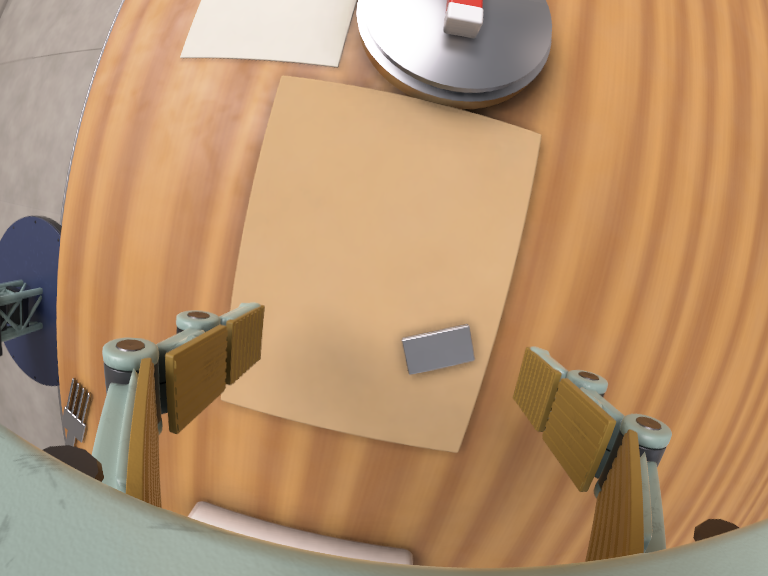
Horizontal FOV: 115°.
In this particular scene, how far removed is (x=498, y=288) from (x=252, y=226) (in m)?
0.18

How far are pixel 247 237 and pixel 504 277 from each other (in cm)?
18.9

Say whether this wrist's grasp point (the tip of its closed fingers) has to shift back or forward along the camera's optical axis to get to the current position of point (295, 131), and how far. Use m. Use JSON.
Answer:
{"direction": "forward", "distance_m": 0.057}

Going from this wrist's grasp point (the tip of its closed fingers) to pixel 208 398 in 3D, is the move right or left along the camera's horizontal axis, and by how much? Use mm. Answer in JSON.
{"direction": "left", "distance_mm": 77}

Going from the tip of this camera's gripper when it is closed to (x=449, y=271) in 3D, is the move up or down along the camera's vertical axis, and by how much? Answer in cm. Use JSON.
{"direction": "up", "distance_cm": 5.0}

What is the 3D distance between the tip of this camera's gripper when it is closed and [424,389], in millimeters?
96

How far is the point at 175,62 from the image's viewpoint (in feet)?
0.82

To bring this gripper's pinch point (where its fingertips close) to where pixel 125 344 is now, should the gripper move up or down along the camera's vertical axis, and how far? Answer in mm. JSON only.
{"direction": "up", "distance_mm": 19}

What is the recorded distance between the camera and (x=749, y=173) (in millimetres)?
259

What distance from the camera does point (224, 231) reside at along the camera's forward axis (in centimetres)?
27.2

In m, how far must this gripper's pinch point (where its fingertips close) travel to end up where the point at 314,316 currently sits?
0.10

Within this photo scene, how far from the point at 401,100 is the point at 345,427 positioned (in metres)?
0.25

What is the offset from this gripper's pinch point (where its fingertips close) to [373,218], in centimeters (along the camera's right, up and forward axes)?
(-1.2, 8.7, 6.6)

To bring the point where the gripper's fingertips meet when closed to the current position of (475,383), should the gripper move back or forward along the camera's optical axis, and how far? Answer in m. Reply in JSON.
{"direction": "forward", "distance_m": 0.084}

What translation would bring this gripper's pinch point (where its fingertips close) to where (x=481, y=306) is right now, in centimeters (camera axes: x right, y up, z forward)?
(6.7, 2.5, 7.5)

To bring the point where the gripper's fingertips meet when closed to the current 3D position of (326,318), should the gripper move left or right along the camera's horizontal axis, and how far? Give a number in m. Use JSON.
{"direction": "left", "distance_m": 0.046}

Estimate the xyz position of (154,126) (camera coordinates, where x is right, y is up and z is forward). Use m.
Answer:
(-0.191, 0.134, 0.259)

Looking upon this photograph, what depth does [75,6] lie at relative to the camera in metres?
0.85

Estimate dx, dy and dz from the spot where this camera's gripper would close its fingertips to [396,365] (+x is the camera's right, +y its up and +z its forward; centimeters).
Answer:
(0.5, -1.9, 8.2)

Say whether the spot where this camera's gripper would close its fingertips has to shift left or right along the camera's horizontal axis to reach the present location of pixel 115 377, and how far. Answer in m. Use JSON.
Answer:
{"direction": "left", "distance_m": 0.092}
